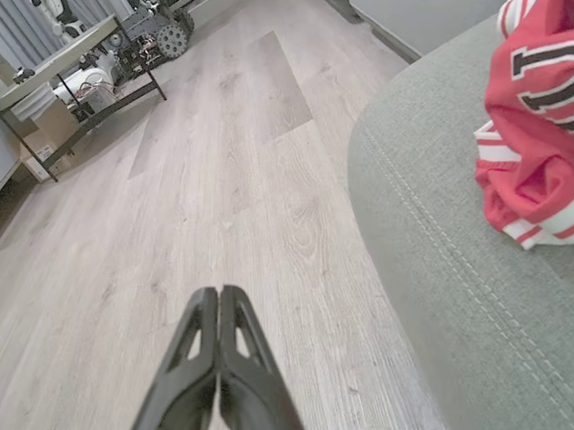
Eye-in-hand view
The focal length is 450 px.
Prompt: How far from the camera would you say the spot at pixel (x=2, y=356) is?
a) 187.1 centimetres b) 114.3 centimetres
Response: b

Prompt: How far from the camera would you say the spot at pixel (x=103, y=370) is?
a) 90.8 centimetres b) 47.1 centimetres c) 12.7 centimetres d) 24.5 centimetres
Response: a

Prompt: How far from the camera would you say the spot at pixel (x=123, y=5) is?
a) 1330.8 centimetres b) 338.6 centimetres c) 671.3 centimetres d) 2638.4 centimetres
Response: b

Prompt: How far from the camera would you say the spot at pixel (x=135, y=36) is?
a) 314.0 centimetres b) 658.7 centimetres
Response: a

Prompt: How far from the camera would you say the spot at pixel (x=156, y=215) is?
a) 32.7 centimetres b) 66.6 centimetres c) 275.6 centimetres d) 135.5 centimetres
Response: d

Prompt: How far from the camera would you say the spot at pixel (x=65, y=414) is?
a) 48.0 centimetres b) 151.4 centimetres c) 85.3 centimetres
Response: c

